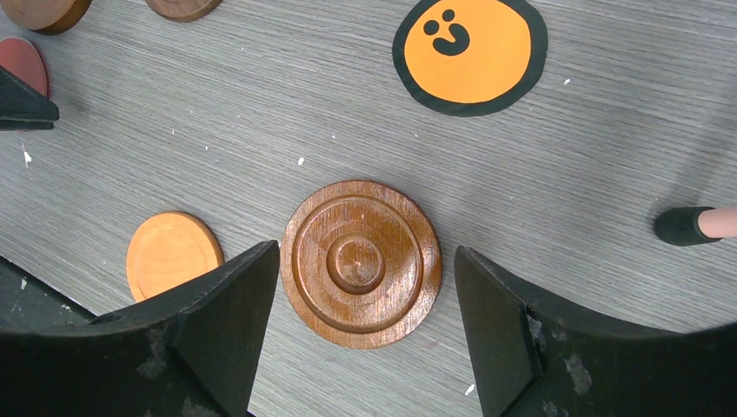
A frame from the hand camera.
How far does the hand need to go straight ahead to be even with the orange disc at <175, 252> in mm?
76
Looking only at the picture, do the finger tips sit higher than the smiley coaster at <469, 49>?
no
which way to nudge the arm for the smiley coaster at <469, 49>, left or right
right
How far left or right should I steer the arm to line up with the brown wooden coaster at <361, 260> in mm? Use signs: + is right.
-3
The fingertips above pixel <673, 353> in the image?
yes
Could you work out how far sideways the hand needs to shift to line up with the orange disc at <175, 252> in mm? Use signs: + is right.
-148
